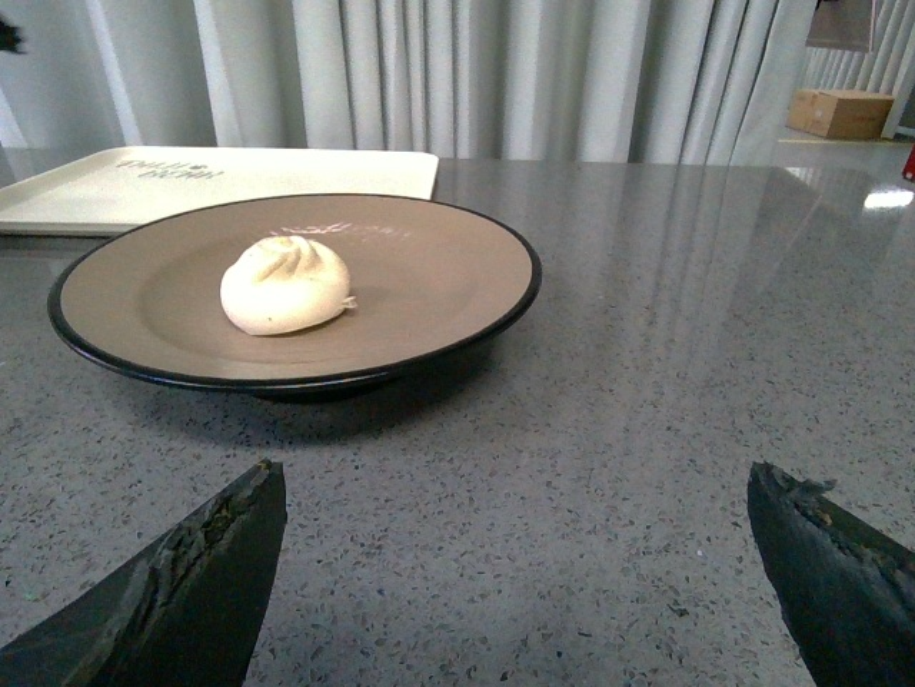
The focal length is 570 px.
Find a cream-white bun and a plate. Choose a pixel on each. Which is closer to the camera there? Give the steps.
Cream-white bun: pixel (288, 285), depth: about 25.0 cm
Plate: pixel (443, 275), depth: about 31.5 cm
Compare the depths: 25.0 < 31.5
Closer: cream-white bun
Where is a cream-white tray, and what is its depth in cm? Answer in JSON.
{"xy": [116, 189], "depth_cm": 56.2}
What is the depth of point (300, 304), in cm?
25.0
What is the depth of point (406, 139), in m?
0.693
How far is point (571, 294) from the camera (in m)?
0.370
